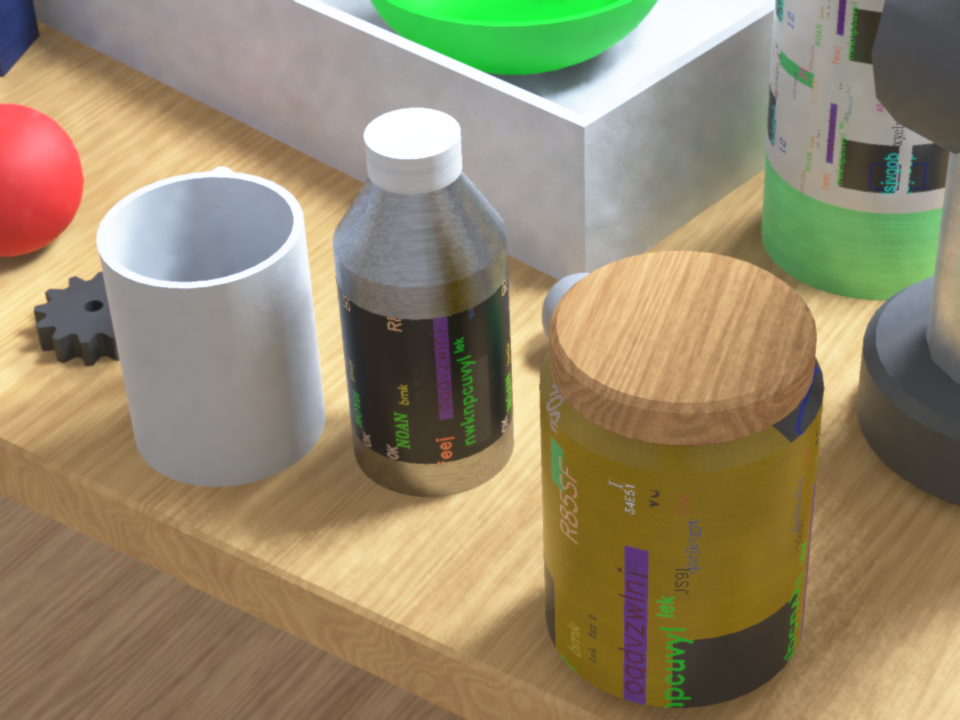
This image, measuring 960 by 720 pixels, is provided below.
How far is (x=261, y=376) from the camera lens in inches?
25.58

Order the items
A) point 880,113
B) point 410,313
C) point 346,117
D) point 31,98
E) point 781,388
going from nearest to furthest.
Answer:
1. point 781,388
2. point 410,313
3. point 880,113
4. point 346,117
5. point 31,98

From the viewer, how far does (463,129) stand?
0.757 meters

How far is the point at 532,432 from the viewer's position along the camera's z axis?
2.261 ft

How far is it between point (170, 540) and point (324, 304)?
0.426 feet

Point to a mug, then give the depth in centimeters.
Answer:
[216,339], 63.4 centimeters

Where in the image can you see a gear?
[77, 321]

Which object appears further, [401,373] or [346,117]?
[346,117]

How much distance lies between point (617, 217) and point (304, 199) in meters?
0.143

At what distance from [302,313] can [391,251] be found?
0.058m

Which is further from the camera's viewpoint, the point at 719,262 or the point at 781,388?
the point at 719,262

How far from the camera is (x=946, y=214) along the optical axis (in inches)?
24.73

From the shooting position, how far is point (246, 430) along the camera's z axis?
660 millimetres

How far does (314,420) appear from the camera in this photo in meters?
0.683

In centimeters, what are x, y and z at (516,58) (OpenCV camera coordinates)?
(1.6, -13.1, 84.2)

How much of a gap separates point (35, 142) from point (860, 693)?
0.384m

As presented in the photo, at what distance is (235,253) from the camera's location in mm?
692

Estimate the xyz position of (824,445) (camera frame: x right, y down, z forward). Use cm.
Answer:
(12.0, 3.0, 67.7)

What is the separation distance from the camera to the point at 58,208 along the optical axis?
0.767 m
